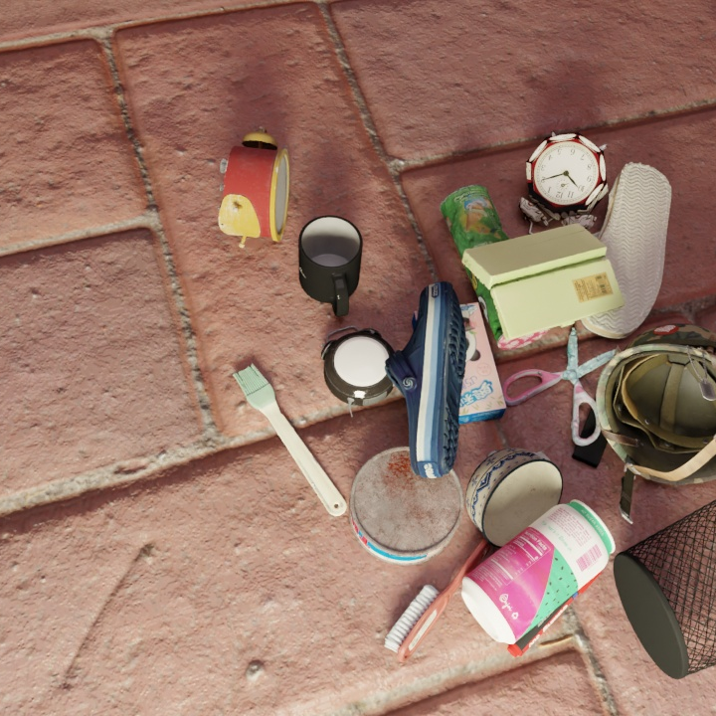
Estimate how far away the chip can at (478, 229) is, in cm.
119.8
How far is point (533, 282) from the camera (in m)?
1.118
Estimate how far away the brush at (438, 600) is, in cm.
102.2
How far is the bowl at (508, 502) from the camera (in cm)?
104.8
